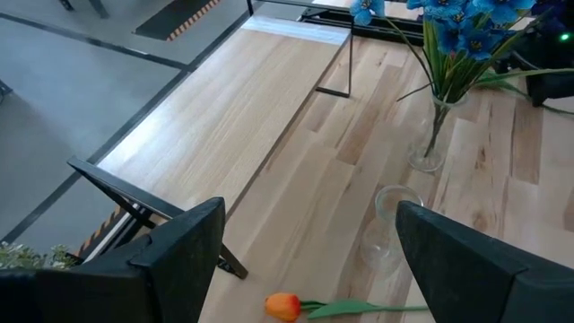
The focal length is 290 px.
**Question:** How far to the side of the end effector does the vase at column 381, row 250 lie?
**Answer:** 4.7 inches to the right

**Question:** how far should the hand go to the side and up or down to be in front of the green leaf at column 347, row 306
**Answer:** 2.5 inches to the right, then 9.4 inches down

**Question:** What vertical correction in the tool frame aligns the tool tip with the vase at column 381, row 250?
**Answer:** 7.9 inches down

**Question:** Give me the range from the camera to the green leaf at column 347, row 306.
**Answer:** approximately 14.4 inches

